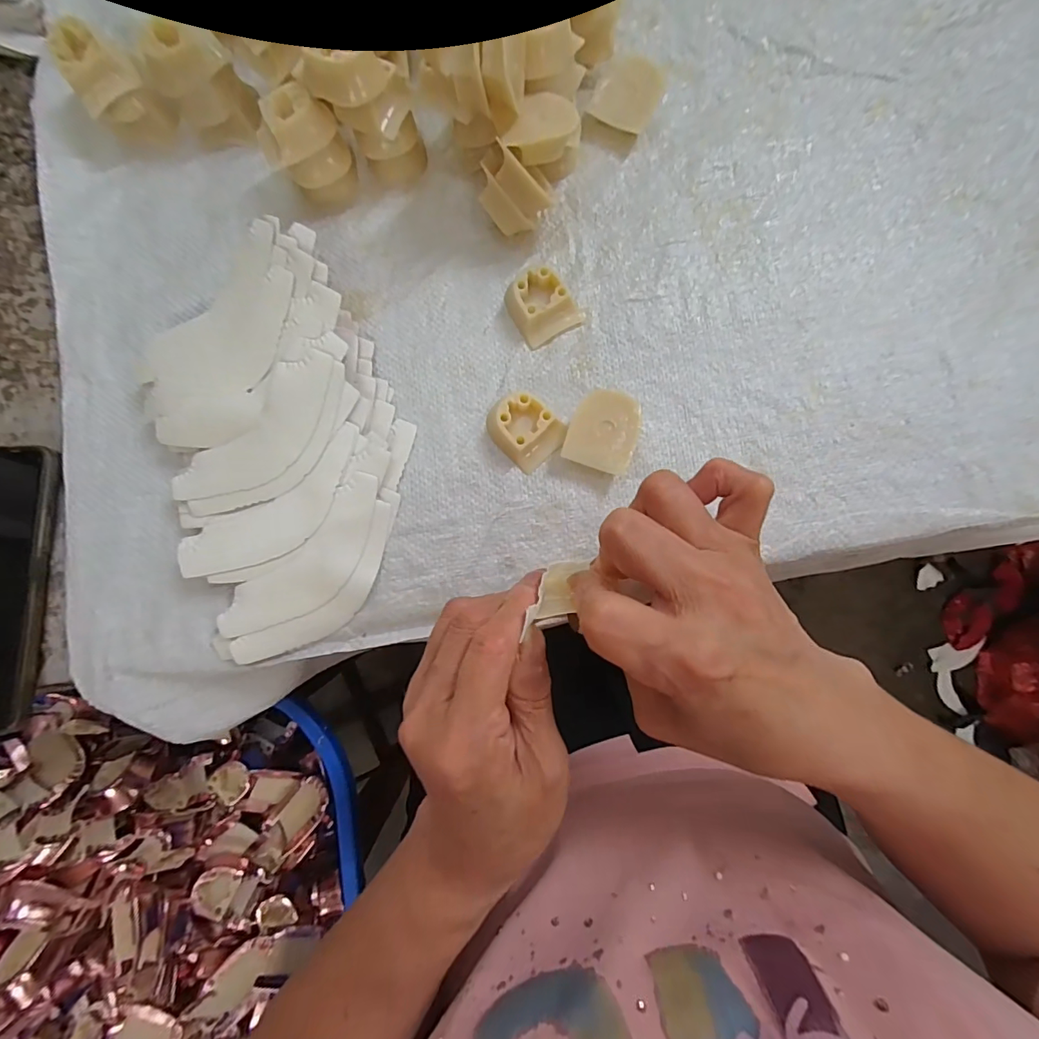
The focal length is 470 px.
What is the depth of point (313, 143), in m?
0.271
